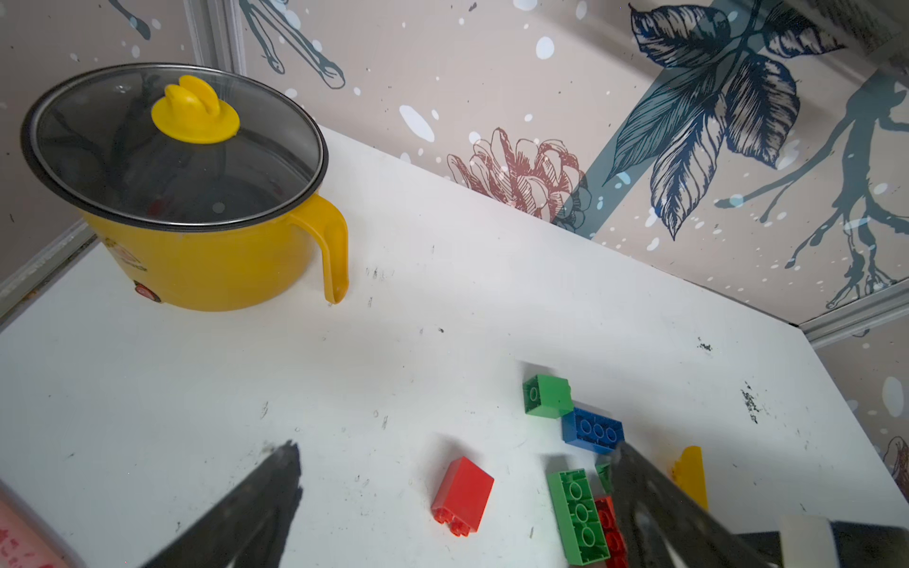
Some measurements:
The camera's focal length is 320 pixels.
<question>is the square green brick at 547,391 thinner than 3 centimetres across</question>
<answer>no</answer>
